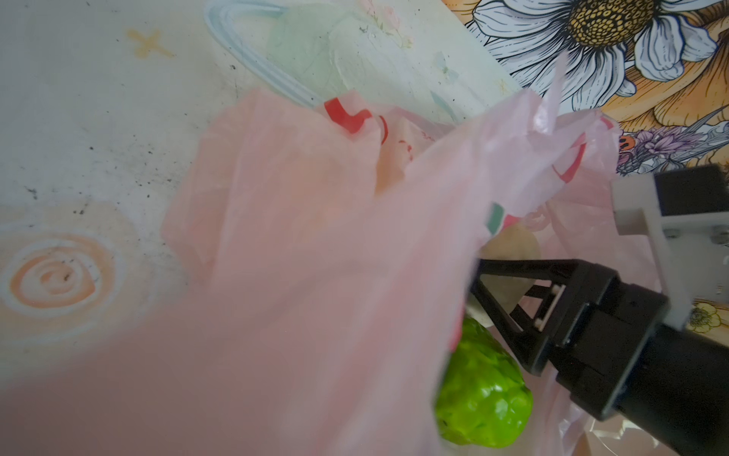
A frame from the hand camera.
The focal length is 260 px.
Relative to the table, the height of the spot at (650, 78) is 5.0 inches.
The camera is 6.6 inches above the table.
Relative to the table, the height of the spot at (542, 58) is 1.7 inches.
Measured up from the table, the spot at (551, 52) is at 2.2 inches.
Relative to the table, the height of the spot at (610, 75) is 3.7 inches.
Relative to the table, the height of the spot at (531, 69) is 0.9 inches.
